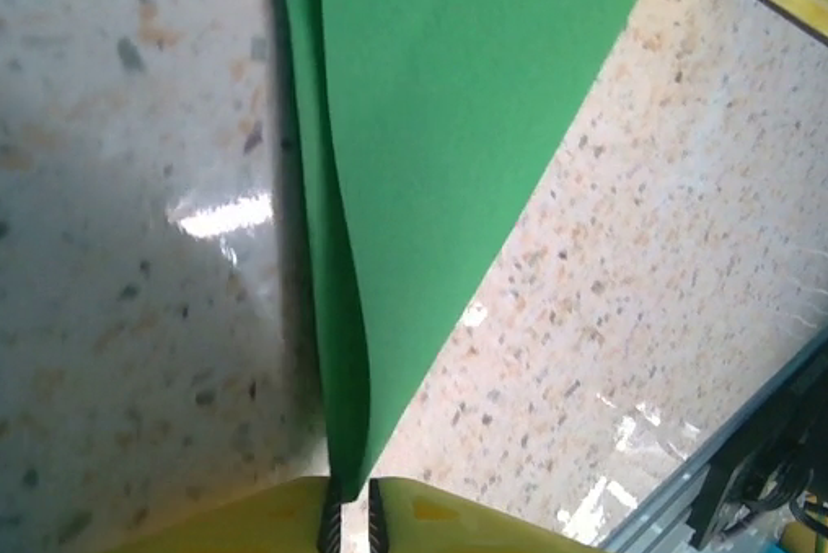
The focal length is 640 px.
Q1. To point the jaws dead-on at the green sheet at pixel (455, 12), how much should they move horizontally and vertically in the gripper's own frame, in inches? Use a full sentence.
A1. The in-plane displacement from the gripper axis to the green sheet at pixel (455, 12) amounts to 0.4 inches to the right and 2.6 inches up.

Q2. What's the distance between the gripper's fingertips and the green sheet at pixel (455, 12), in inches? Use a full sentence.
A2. The distance from the fingertips to the green sheet at pixel (455, 12) is 2.7 inches.

